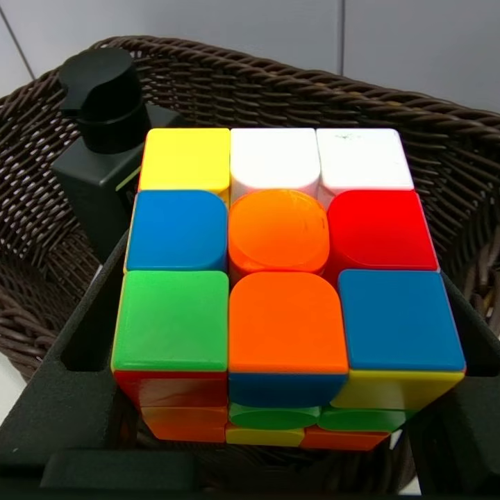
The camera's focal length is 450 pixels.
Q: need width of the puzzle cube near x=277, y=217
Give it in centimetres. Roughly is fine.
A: 2cm
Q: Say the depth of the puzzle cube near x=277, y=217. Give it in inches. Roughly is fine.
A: 3in
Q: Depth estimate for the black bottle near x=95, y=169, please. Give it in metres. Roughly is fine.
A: 0.20m
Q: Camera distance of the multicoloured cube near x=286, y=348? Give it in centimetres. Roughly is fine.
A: 7cm
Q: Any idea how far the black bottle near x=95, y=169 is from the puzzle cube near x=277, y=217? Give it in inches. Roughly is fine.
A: 5in
